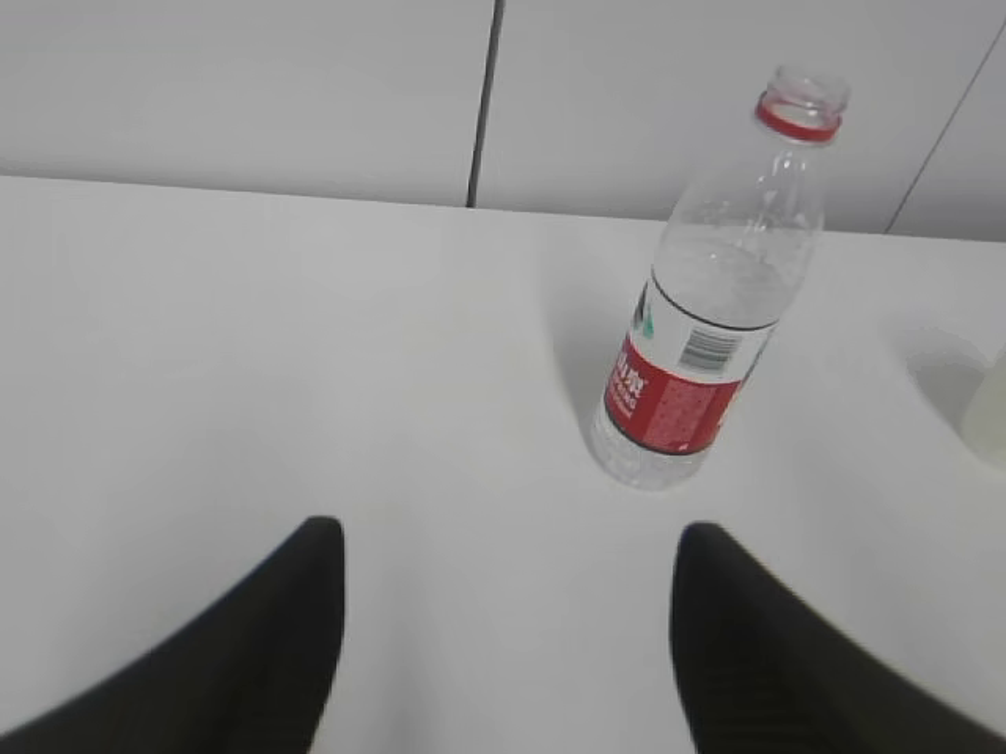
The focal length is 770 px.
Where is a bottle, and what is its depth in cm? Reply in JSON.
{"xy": [731, 258], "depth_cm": 31.7}
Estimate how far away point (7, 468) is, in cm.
35.9
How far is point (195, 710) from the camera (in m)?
0.070
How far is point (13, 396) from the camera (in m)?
0.390
